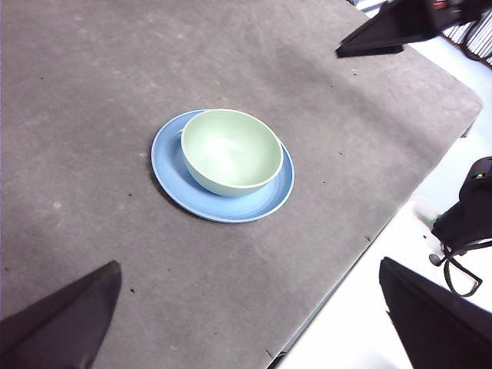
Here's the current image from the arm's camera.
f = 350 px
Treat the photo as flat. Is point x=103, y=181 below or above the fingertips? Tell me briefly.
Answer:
In the photo, point x=103, y=181 is above the fingertips.
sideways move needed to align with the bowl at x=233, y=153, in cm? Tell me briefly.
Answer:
2.8cm left, more or less.
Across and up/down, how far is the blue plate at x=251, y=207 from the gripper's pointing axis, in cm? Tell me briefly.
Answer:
It's 0.1cm left and 12.0cm down.
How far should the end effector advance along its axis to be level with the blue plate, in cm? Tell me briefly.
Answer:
That'd be 32.2cm.
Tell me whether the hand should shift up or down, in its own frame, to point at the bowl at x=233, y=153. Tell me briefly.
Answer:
The gripper should go down.
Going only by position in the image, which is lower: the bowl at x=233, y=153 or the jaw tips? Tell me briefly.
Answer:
In the image, the jaw tips appear lower than the bowl at x=233, y=153.
